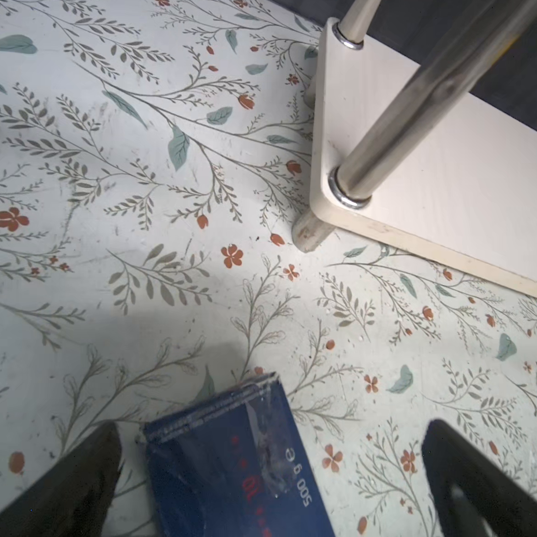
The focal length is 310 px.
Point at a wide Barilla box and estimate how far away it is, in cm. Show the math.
Location: (233, 484)
Edge pixels: (155, 505), (305, 453)
Apparent size = sqrt((305 - 155)^2 + (505 - 453)^2) = 159 px
Actual size ≈ 6.8 cm
Distance = focal length * actual size / apparent size = 310 * 6.8 / 159 = 13.3 cm
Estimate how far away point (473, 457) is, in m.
0.076
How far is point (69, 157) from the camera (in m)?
0.202
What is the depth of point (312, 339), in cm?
21.5
